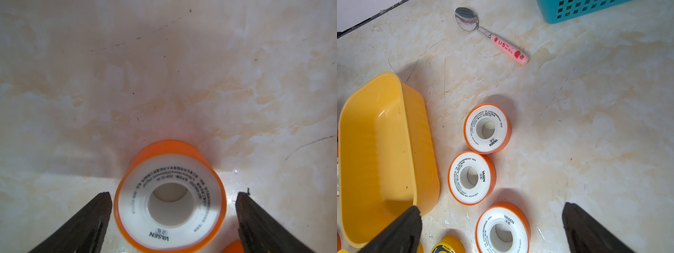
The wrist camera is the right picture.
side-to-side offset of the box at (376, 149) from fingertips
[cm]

25.6 cm left

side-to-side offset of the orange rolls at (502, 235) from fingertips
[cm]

1.3 cm right

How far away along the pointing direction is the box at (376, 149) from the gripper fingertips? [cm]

roughly 20.8 cm

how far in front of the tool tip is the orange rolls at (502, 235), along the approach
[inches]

roughly 2.5 in

